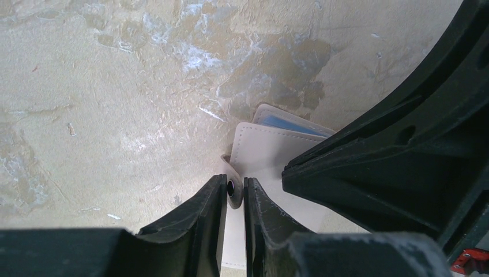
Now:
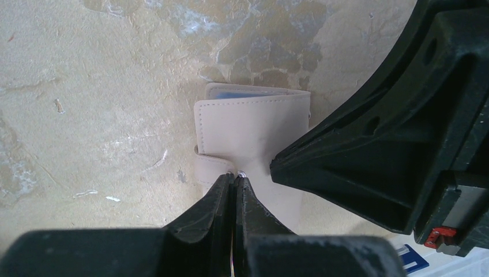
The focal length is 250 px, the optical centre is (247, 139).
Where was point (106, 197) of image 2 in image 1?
[107, 214]
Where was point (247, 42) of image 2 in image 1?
[247, 78]
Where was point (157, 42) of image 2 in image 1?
[161, 76]
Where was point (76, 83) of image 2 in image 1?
[87, 110]
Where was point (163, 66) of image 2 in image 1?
[165, 97]
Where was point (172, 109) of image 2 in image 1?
[172, 138]
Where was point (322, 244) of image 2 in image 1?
on the gripper
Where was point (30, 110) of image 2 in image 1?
[46, 131]
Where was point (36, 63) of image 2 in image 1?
[54, 91]
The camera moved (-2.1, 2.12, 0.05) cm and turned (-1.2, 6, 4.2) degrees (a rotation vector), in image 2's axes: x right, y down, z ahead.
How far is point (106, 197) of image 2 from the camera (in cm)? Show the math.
Same point in image 1: (107, 214)
Lens distortion: small
With the camera's turn undone = (107, 214) rotated by (1.2, -6, -4.2) degrees = (78, 225)
Disparity in x = 78 − 106 = -28 px
Pixels from centre = 78 − 247 = -169 px
Depth = (focal length × move right − pixels from centre × move ahead) / disparity = (250 × (-2.1) − (-169) × 0.05) / (-28) = (-525 − (-8.45)) / (-28) = -516.55 / (-28) = 18.4 cm
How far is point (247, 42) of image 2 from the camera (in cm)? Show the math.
Same point in image 1: (247, 78)
Lens distortion: small
With the camera's turn undone = (247, 78) rotated by (1.2, -6, -4.2) degrees = (216, 73)
Disparity in x = 216 − 247 = -31 px
Pixels from centre = 216 − 247 = -31 px
Depth = (focal length × move right − pixels from centre × move ahead) / disparity = (250 × (-2.1) − (-31) × 0.05) / (-31) = (-525 − (-1.55)) / (-31) = -523.45 / (-31) = 16.9 cm
